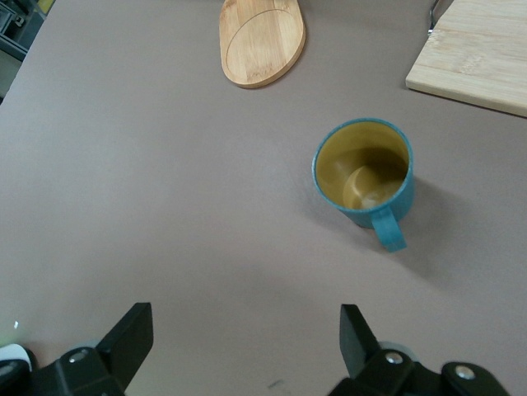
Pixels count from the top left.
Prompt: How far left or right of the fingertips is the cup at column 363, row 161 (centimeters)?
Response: right: 11.6 centimeters

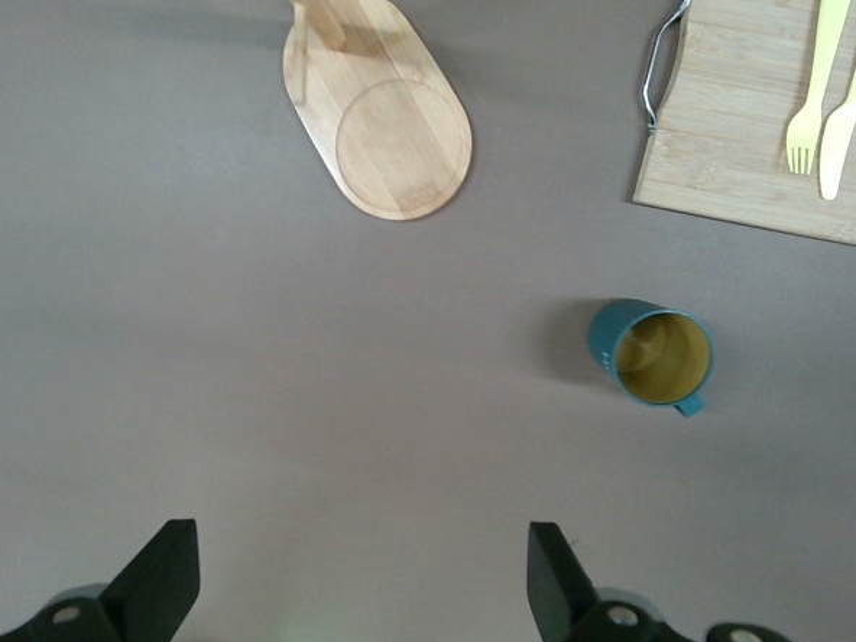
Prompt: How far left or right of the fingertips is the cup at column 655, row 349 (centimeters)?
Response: right: 25.4 centimeters

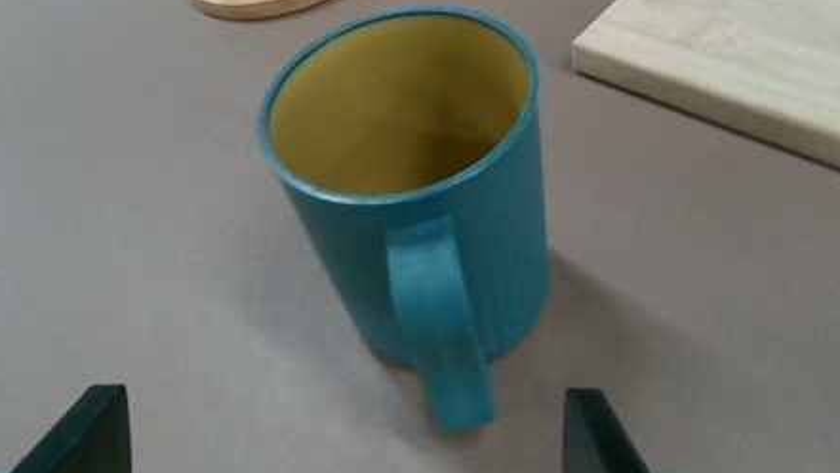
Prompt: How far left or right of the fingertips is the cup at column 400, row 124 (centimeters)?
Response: right: 1.3 centimeters

